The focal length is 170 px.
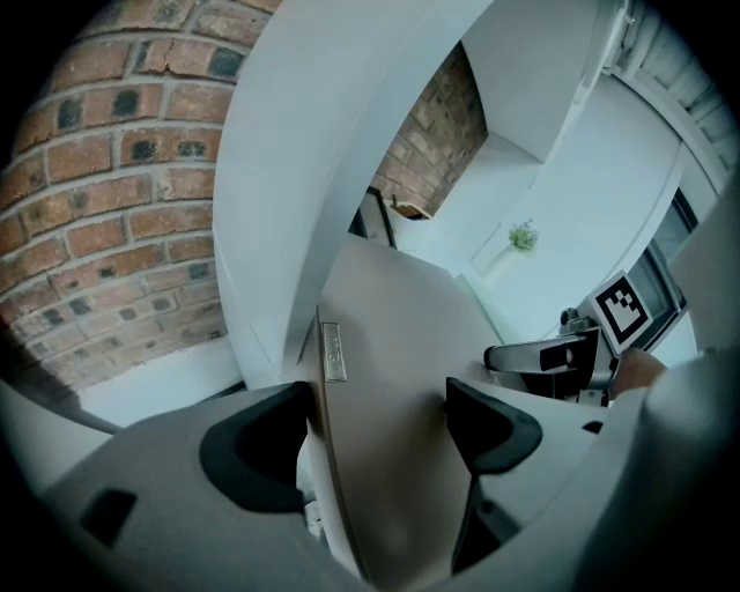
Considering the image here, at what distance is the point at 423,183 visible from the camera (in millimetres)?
580

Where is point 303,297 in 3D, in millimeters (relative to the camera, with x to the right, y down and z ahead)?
(-30, 1, 69)

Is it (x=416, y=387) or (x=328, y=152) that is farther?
(x=416, y=387)

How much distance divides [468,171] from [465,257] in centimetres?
33.4

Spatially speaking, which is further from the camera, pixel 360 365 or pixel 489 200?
pixel 489 200

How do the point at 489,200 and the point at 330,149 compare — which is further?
the point at 489,200

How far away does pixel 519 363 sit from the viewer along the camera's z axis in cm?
12.8

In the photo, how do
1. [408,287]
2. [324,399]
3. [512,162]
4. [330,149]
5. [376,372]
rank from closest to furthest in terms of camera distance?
[330,149] → [324,399] → [376,372] → [408,287] → [512,162]

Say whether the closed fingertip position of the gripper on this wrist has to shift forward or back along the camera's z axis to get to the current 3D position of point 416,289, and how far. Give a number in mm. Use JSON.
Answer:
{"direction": "forward", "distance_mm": 37}

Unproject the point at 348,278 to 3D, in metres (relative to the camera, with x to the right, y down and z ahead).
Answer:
(-0.019, -0.013, 0.120)

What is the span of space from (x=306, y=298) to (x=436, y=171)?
0.74m

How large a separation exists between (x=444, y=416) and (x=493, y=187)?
0.73m

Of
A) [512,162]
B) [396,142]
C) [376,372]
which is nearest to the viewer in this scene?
[376,372]

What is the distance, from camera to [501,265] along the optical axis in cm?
67.5

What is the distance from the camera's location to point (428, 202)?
717 mm

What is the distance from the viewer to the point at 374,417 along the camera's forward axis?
71 mm

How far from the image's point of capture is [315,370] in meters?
0.08

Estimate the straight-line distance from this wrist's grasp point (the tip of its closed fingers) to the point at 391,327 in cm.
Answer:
3.3

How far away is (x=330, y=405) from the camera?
67 mm

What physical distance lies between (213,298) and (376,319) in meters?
0.44

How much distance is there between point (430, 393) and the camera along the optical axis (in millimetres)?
94

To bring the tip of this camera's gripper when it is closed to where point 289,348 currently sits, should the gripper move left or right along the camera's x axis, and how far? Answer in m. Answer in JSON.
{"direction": "left", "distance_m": 0.056}

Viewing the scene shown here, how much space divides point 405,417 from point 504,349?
123mm

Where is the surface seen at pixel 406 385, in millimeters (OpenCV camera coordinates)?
(17, 50, 90)

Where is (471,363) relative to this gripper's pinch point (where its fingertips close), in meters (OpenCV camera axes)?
(0.066, -0.001, 0.011)

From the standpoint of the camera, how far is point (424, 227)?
43.1 centimetres

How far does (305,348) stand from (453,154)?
81.8 centimetres
